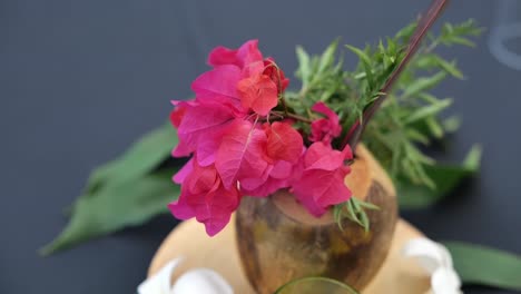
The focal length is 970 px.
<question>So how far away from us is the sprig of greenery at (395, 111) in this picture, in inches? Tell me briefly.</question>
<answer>The depth is 25.0 in.</answer>
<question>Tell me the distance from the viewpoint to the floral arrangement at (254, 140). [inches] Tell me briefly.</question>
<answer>I'd say 19.5 in.</answer>
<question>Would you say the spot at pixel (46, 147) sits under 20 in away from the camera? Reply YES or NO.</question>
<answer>NO</answer>
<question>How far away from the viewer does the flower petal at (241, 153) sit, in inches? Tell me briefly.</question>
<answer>I'd estimate 19.5 in.</answer>
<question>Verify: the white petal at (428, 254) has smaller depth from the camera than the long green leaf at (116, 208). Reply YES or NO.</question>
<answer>YES</answer>
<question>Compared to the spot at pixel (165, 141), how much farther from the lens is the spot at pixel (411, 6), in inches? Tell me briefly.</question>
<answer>Roughly 8.2 in farther from the camera.</answer>
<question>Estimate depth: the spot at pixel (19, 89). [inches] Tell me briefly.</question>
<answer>33.8 in or so.</answer>
